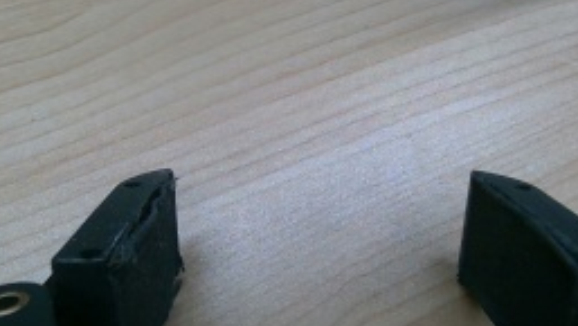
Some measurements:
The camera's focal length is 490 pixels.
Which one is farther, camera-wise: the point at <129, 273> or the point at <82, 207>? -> point at <82, 207>
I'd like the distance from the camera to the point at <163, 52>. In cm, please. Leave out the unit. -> 14
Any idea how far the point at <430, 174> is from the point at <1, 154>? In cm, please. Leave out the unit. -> 11
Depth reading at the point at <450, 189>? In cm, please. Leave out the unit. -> 12
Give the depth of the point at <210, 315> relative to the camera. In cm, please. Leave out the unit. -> 10
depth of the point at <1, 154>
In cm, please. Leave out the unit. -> 12
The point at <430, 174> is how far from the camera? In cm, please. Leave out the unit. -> 12
